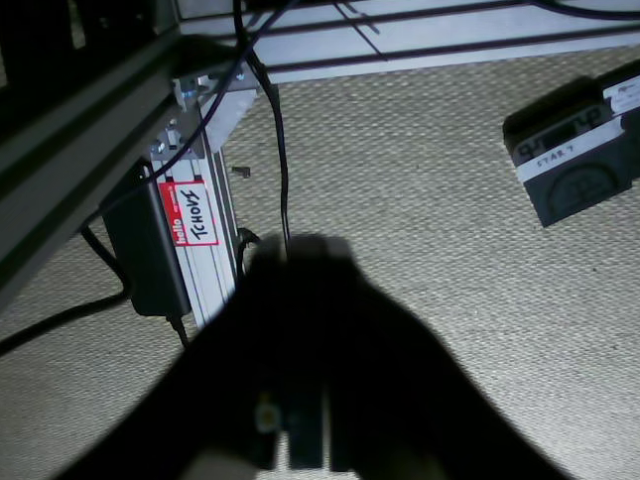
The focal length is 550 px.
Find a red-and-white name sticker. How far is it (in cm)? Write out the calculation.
Pixel: (185, 195)
Endpoints: (182, 182), (195, 245)
Span in pixels = √((195 - 182)² + (245 - 182)²) = 64 px
Actual span ≈ 6.7 cm
Distance from the camera = focal length · actual span / span in pixels = 550 · 6.7 / 64 = 57.6 cm
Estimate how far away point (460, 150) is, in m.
0.562
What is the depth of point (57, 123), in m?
0.260
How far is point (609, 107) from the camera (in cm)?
50.5
